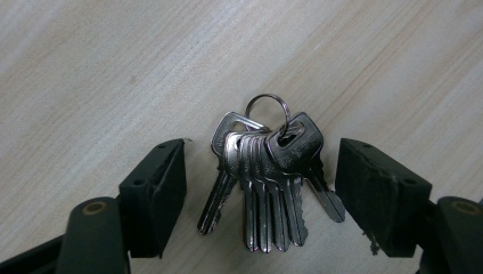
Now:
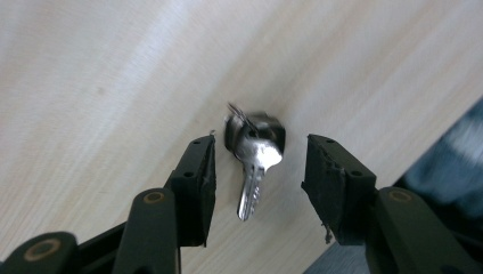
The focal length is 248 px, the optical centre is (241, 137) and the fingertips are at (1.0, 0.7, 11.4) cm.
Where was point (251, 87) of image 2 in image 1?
[299, 93]
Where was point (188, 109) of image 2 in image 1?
[226, 109]
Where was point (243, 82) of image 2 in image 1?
[289, 87]
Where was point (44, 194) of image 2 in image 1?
[33, 197]
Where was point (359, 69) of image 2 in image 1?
[413, 85]
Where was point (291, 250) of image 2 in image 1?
out of view
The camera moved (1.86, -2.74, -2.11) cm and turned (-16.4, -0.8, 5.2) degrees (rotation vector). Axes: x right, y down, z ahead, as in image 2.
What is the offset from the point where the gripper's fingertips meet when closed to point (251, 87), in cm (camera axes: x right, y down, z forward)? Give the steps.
Same point in image 1: (299, 93)
Lens distortion: small
Corrected for the turn = (299, 93) rotated by (16.4, 0.8, -5.2) degrees = (301, 7)
Disparity in y = 7 - 87 = -80 px
Pixels from centre = 7 - 137 = -130 px
Depth = (focal length · move down - pixels from centre · move ahead) / disparity = (248 · (-2.74) - (-130) · (-2.11)) / (-80) = (-679.52 - 274.3) / (-80) = -953.82 / (-80) = 11.9 cm
Right of the camera = (x - centre x) · depth / focal length = (251 - 241) · 11.9 / 248 = 0.5 cm
Down from the camera = (y - centre y) · depth / focal length = (87 - 137) · 11.9 / 248 = -2.4 cm
Offset = (right, down, depth) - fingertips = (0.5, -2.4, 11.9) - (1.0, 0.7, 11.4) = (-0.5, -3.1, 0.5) cm
Would closing now pinch that exact spot? no
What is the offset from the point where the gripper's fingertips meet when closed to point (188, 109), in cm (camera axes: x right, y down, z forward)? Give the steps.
Same point in image 1: (226, 109)
Lens distortion: small
Corrected for the turn = (226, 109) rotated by (16.4, 0.8, -5.2) degrees = (222, 34)
Disparity in y = 34 - 109 = -75 px
Pixels from centre = 34 - 137 = -103 px
Depth = (focal length · move down - pixels from centre · move ahead) / disparity = (248 · (-2.74) - (-103) · (-2.11)) / (-75) = (-679.52 - 217.33) / (-75) = -896.85 / (-75) = 12.0 cm
Right of the camera = (x - centre x) · depth / focal length = (188 - 241) · 12.0 / 248 = -2.6 cm
Down from the camera = (y - centre y) · depth / focal length = (109 - 137) · 12.0 / 248 = -1.4 cm
Offset = (right, down, depth) - fingertips = (-2.6, -1.4, 12.0) - (1.0, 0.7, 11.4) = (-3.6, -2.1, 0.6) cm
Would closing now pinch that exact spot? no
